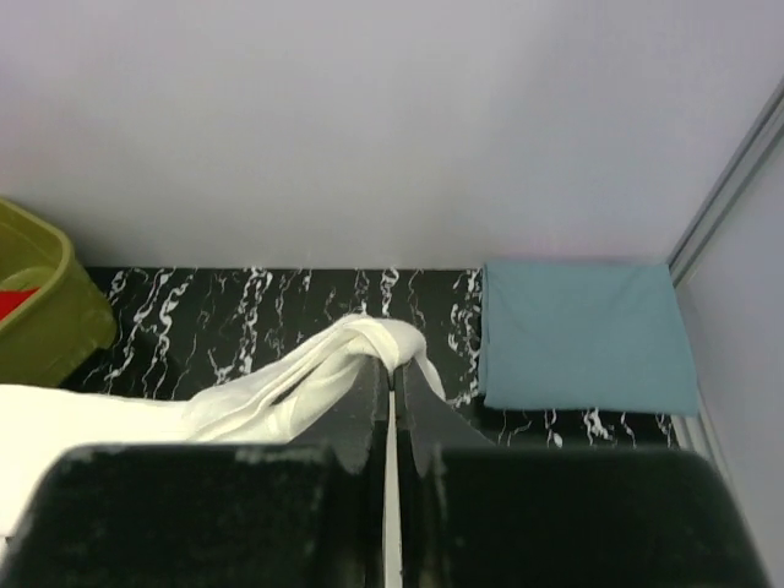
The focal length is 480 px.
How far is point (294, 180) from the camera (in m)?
0.64
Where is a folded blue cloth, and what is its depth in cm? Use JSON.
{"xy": [576, 336], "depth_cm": 61.1}
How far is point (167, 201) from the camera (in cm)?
67.7
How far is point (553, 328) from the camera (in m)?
0.62
